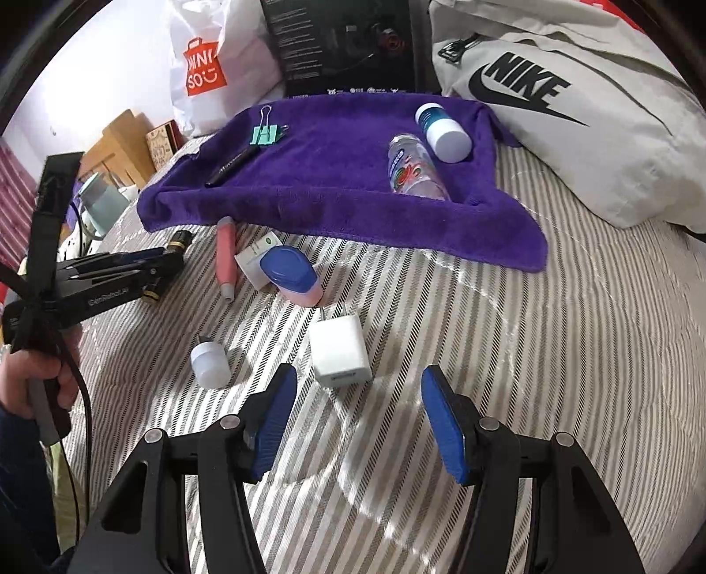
Quick one: point 159,417 nearer the lens than point 284,128?
A: Yes B: No
A
What's the camera depth reading for point 366,426?
A: 12.8 cm B: 2.8 cm C: 27.3 cm D: 6.0 cm
A
the camera and point 233,232 less than 45 cm apart?
A: No B: Yes
B
Is point 266,151 at less than 60 cm from the camera?
A: No B: Yes
B
